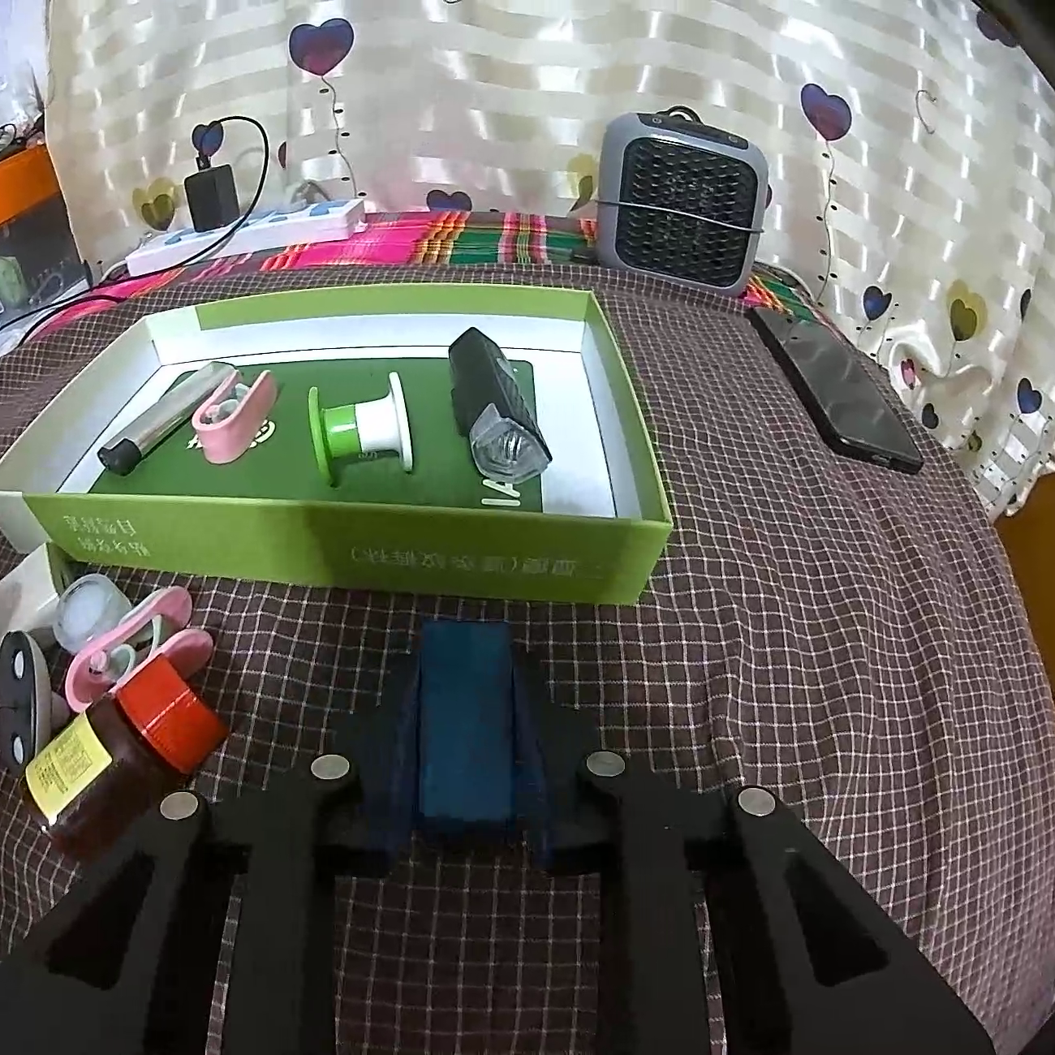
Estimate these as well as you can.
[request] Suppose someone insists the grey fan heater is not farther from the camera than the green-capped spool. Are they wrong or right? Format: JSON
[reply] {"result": "wrong"}
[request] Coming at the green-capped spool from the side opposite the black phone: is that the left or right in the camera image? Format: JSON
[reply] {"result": "left"}
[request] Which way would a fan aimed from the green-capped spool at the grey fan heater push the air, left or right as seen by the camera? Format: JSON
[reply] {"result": "right"}
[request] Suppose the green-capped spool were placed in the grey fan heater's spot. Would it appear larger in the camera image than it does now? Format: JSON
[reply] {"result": "no"}
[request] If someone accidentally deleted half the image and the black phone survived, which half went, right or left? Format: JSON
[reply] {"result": "left"}
